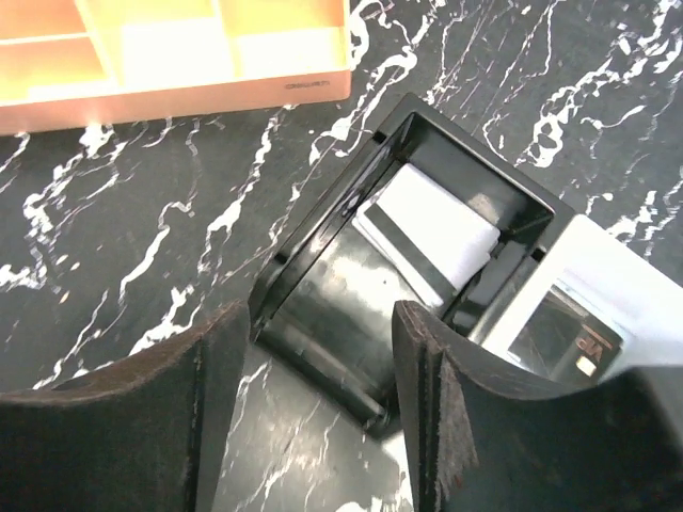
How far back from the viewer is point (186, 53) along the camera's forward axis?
0.31m

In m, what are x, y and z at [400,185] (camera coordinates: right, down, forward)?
(0.042, -0.054, 0.305)

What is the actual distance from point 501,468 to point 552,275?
19.6 cm

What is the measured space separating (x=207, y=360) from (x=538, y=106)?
326 millimetres

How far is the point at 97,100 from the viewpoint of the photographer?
290 millimetres

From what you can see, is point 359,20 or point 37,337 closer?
point 37,337

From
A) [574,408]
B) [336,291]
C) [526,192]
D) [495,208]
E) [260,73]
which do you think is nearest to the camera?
[574,408]

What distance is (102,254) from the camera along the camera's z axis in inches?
12.28

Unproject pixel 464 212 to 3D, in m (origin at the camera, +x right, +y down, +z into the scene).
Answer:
(0.089, -0.034, 0.304)

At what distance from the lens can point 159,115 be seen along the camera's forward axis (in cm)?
32.0

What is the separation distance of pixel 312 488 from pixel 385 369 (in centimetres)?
9.8

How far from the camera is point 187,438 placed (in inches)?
3.36

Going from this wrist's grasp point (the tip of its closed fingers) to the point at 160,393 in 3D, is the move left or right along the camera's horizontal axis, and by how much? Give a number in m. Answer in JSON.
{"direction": "left", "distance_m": 0.023}

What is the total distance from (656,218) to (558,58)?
0.15 m

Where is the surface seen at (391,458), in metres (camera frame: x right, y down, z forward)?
(0.035, 0.140, 0.296)

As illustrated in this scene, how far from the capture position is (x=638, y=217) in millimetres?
315

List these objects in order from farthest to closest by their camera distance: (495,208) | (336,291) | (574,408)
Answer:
1. (336,291)
2. (495,208)
3. (574,408)

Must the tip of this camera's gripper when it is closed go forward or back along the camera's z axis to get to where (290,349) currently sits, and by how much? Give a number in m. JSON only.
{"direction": "forward", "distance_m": 0.116}

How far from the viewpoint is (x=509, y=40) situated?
0.33m

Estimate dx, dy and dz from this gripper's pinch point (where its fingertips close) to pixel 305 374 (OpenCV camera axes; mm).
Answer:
(-16, 58, 122)

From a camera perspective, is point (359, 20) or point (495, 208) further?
point (359, 20)

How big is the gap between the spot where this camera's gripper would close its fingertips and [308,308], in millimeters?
155

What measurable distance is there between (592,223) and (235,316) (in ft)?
0.68

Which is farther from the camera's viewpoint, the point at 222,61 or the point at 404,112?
the point at 222,61

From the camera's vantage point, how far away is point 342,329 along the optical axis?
301 millimetres

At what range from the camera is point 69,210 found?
31.6 cm

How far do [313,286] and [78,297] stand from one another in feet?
0.57
